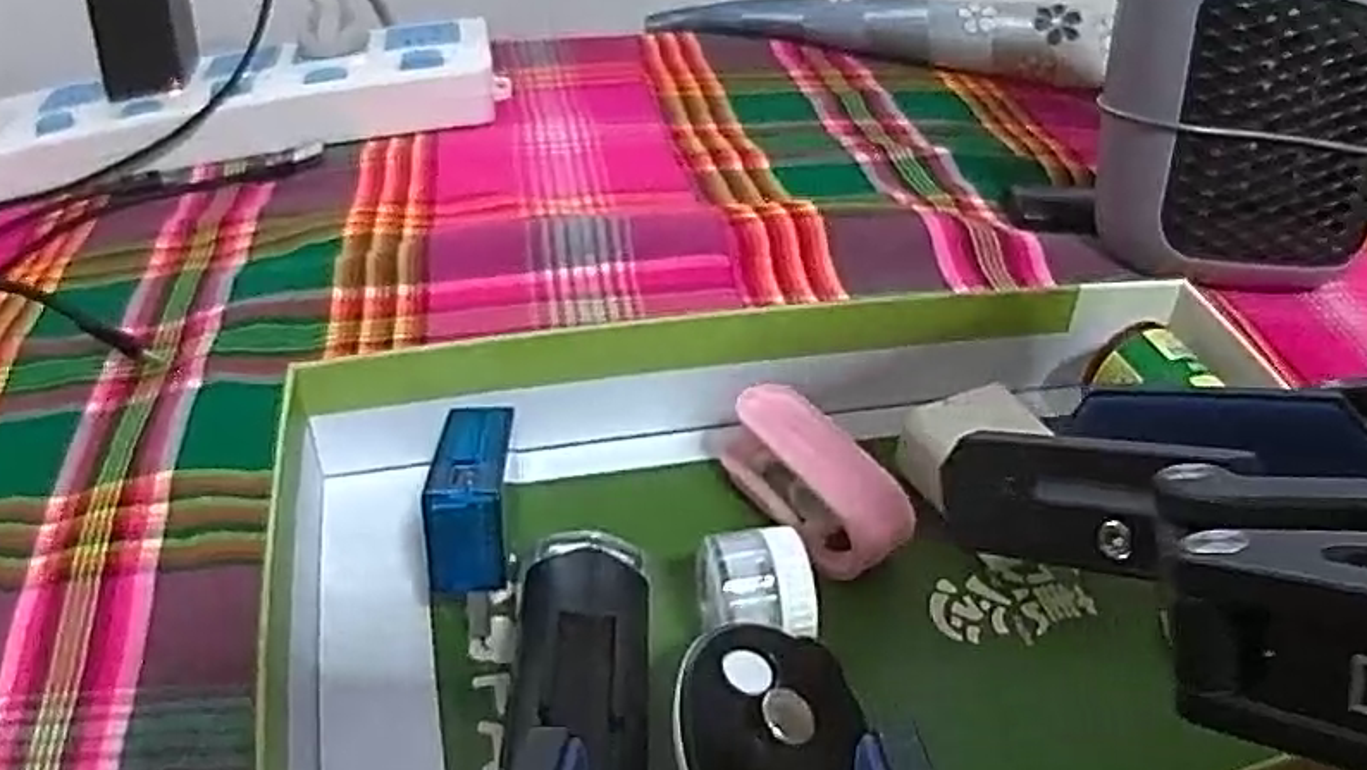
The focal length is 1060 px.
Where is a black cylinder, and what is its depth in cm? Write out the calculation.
Location: (591, 676)
Opposite edges: (509, 702), (650, 705)
Apparent size = √((650 − 509)² + (705 − 702)²) = 141 px
Physical size ≈ 2.5 cm
Depth = focal length × physical size / apparent size = 1060 × 2.5 / 141 = 18.8 cm
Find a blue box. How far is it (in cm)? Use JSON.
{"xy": [467, 498], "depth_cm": 19.6}
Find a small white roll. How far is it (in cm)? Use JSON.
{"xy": [754, 584], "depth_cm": 19.9}
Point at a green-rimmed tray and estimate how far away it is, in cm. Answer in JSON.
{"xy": [665, 343], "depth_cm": 25.0}
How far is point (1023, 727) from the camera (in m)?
0.206
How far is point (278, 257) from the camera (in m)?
0.331
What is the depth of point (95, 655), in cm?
20.8
